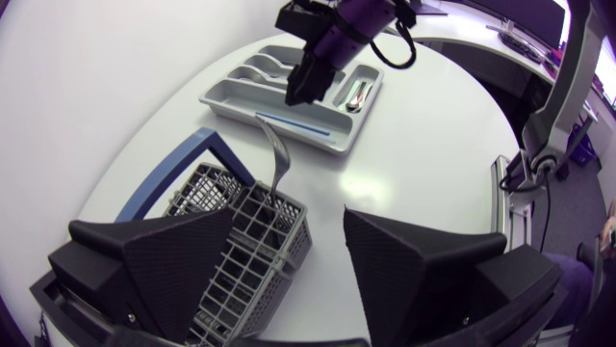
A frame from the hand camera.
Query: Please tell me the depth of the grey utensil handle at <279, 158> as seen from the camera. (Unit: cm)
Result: 18.8 cm from the camera.
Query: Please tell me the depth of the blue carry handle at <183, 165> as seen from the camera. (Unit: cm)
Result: 13.6 cm from the camera.
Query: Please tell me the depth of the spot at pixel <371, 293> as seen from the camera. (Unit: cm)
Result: 6.6 cm from the camera.
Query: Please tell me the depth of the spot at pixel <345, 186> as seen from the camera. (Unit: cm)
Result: 34.2 cm from the camera.
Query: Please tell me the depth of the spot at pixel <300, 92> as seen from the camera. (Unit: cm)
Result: 20.8 cm from the camera.
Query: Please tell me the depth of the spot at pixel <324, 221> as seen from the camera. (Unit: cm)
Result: 31.2 cm from the camera.
